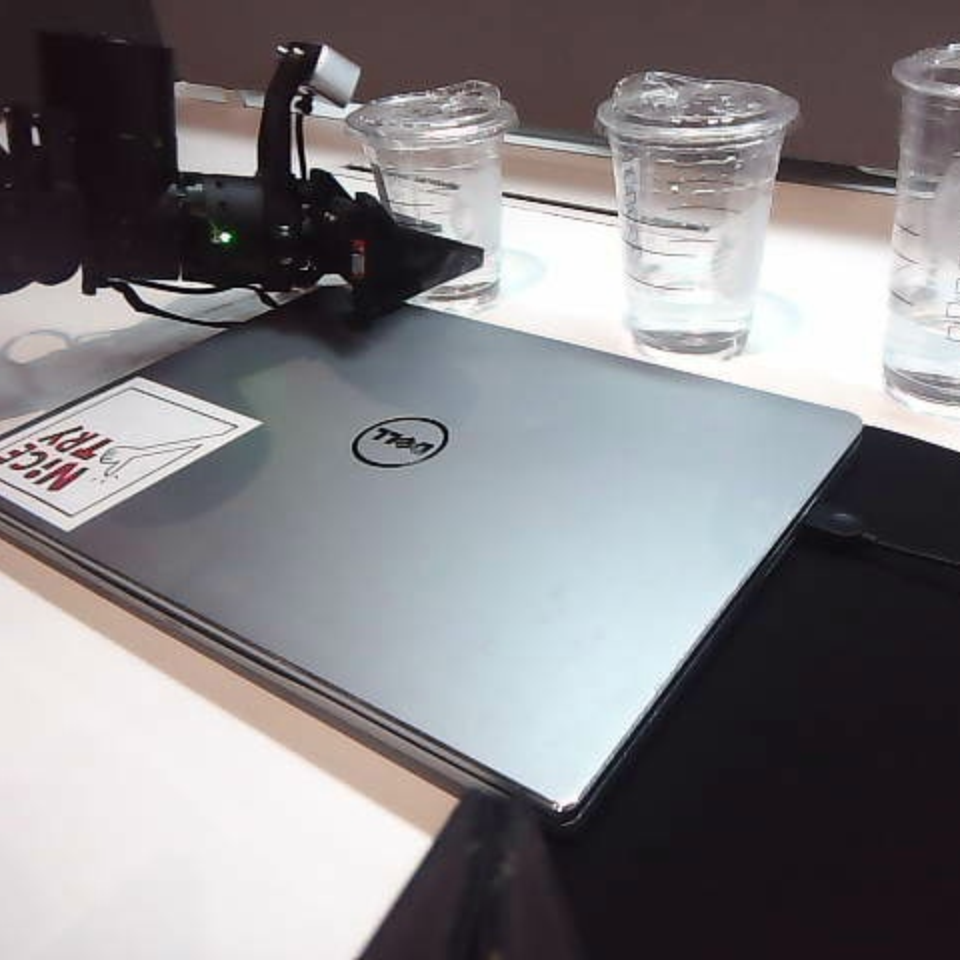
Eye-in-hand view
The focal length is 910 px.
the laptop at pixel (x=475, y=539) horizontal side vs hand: left
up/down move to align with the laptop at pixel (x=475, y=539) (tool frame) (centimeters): down by 10.4
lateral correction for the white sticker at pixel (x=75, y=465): left
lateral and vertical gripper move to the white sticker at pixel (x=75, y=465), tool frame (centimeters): left by 20.4; down by 10.9
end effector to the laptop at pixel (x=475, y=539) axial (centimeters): 19.9
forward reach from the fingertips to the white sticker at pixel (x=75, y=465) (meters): 0.253
